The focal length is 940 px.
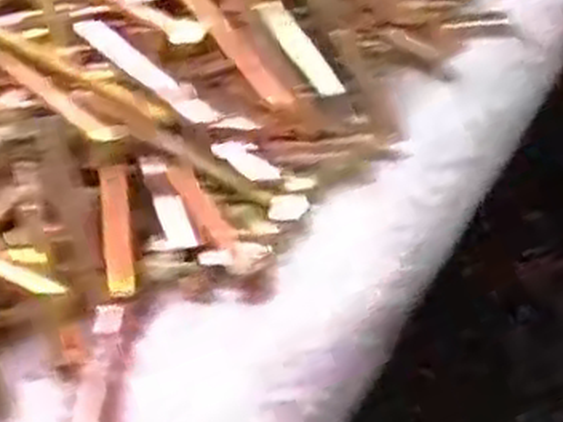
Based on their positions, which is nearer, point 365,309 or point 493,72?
point 365,309

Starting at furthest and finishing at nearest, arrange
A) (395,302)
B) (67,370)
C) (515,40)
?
(515,40)
(395,302)
(67,370)

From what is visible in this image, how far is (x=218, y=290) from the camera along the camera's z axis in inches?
15.46

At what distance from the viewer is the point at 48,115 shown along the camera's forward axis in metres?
0.39

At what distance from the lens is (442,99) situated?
0.48 m

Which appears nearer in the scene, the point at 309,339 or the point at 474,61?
the point at 309,339

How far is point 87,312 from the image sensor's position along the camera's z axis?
37.8cm

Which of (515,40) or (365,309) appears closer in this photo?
(365,309)

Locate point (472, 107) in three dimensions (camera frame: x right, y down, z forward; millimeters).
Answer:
(99, -53, 483)

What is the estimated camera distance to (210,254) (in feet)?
1.30

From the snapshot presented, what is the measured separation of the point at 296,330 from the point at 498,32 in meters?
0.22

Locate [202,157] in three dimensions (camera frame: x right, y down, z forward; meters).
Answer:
(-0.035, -0.024, 0.415)

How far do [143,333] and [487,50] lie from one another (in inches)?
9.81

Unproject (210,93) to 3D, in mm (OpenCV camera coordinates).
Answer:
(-34, -57, 451)

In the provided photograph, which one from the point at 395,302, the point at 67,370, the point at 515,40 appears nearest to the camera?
the point at 67,370

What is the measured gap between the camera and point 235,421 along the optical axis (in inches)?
14.08

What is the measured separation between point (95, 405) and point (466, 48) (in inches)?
10.90

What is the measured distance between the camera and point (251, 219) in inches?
16.39

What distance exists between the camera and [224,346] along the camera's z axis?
0.38m

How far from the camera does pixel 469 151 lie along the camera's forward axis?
0.47 m

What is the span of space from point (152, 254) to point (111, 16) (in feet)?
0.41

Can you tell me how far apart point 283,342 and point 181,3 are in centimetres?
17.2

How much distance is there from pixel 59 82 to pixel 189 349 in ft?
0.43
